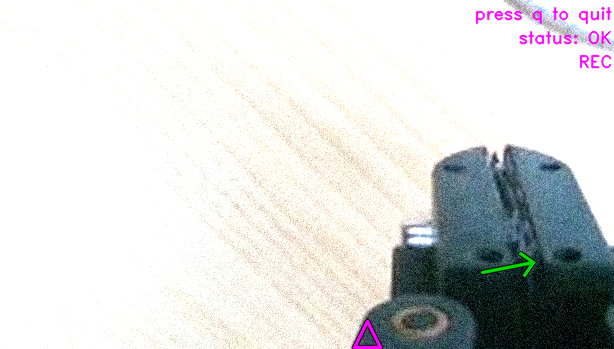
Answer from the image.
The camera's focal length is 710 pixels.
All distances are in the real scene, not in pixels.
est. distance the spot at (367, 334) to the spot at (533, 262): 2.4 cm.
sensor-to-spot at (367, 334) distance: 7.2 cm.
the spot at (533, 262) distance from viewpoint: 8.3 cm.
